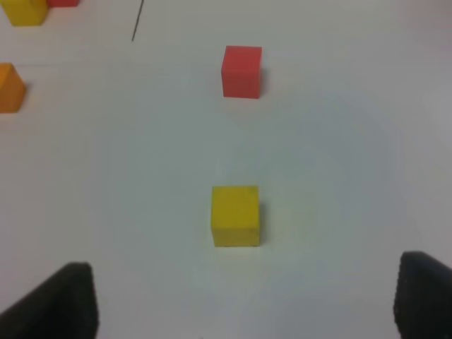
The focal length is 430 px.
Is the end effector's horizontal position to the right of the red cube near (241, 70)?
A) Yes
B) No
B) No
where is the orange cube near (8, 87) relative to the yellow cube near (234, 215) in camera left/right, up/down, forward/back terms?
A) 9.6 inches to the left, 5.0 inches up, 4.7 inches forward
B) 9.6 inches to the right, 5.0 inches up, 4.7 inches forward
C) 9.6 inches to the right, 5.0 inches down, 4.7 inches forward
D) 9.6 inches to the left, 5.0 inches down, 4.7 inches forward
A) 9.6 inches to the left, 5.0 inches up, 4.7 inches forward
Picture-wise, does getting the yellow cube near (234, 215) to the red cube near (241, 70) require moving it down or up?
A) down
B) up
B) up
